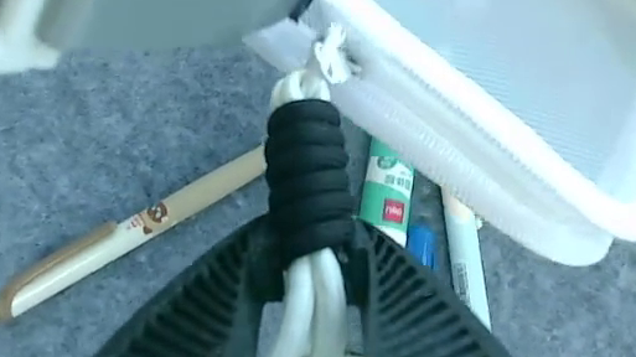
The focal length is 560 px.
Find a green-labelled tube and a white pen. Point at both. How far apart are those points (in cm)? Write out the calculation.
Green-labelled tube: pixel (389, 186), depth ~ 21.6 cm
White pen: pixel (464, 257), depth ~ 22.0 cm
Gap across the image ~ 4.1 cm
Depth gap = 22.0 - 21.6 = 0.4 cm
Distance = sqrt(gap across the image**2 + depth gap**2) = sqrt(4.1**2 + 0.4**2) = 4.1 cm
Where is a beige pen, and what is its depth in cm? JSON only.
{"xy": [122, 239], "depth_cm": 20.5}
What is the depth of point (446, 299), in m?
0.098
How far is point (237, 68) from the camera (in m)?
0.247
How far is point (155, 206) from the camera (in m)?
0.211
